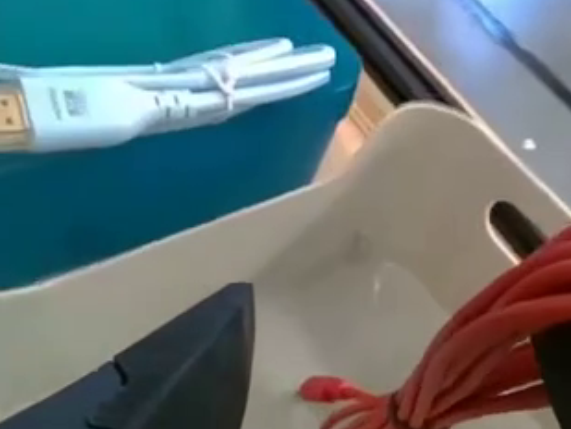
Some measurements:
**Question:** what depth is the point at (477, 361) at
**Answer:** About 10.2 centimetres from the camera.

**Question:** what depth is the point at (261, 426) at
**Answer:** About 20.5 centimetres from the camera.

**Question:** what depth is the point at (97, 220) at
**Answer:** About 22.4 centimetres from the camera.

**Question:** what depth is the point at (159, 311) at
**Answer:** About 20.7 centimetres from the camera.

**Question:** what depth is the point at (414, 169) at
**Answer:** About 20.4 centimetres from the camera.

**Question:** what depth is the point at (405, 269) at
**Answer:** About 22.9 centimetres from the camera.

